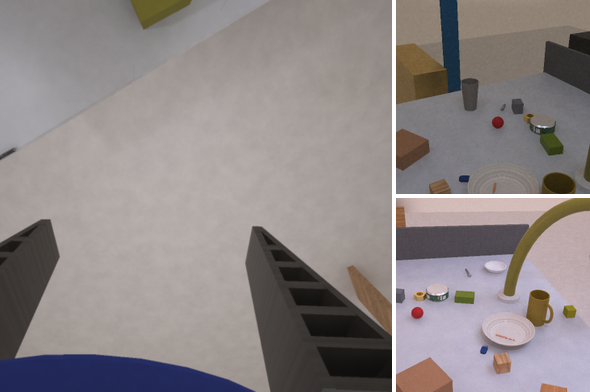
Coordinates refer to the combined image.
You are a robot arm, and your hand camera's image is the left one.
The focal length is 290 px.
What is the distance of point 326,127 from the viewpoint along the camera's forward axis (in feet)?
3.793

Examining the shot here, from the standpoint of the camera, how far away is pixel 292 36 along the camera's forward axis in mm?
1008

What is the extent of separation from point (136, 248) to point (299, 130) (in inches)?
33.00

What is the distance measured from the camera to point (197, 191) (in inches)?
47.14

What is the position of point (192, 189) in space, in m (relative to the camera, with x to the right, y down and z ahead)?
(-0.015, -0.028, 1.189)

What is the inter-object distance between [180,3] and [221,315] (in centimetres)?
153.1

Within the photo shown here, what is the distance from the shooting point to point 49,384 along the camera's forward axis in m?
0.030

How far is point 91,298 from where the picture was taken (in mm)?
1354

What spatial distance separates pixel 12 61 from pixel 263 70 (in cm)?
99.8

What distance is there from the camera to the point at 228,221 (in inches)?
50.15

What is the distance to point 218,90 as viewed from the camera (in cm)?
104.6

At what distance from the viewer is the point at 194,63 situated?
99.9cm

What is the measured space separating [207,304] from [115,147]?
901 mm

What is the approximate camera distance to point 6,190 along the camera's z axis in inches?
42.88

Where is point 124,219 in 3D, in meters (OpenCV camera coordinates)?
(-0.307, 0.101, 1.206)

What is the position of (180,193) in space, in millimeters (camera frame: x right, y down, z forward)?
(-67, -10, 1190)
